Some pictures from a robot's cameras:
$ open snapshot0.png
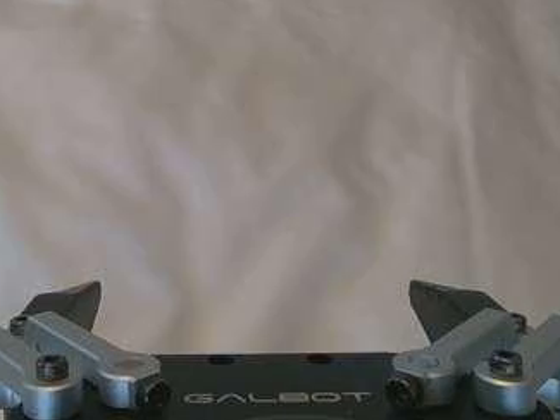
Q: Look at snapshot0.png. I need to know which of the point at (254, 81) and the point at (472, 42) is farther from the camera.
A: The point at (472, 42)
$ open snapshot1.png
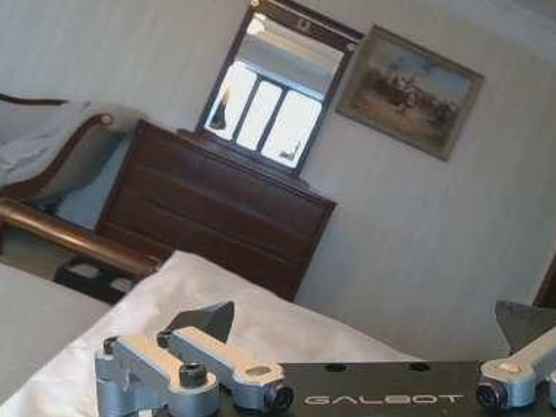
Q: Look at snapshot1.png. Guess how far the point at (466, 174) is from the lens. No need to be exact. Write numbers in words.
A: Three hundred sixty-eight centimetres
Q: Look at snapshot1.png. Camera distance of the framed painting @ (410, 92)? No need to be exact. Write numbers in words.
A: Three hundred sixty-one centimetres
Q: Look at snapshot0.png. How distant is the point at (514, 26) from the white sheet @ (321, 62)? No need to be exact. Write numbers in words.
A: Twenty-nine centimetres
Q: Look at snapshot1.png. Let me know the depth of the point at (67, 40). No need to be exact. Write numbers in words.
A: Three hundred fifty-six centimetres
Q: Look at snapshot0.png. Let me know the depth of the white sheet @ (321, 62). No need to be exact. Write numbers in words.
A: Fifty-seven centimetres
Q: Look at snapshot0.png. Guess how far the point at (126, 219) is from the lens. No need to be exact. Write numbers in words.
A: Thirty-eight centimetres
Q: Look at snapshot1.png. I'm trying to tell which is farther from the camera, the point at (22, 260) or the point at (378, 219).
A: The point at (378, 219)
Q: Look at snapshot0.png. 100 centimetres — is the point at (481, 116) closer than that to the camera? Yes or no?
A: Yes
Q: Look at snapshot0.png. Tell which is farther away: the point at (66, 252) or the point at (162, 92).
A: The point at (162, 92)
